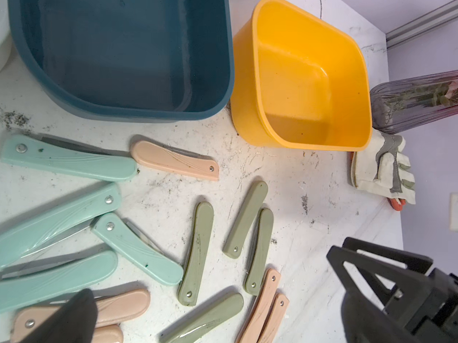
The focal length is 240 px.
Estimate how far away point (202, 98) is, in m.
0.26
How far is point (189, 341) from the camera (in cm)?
24.3
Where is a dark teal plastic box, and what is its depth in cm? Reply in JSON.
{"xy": [120, 19], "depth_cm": 23.9}
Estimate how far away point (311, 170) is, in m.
0.39
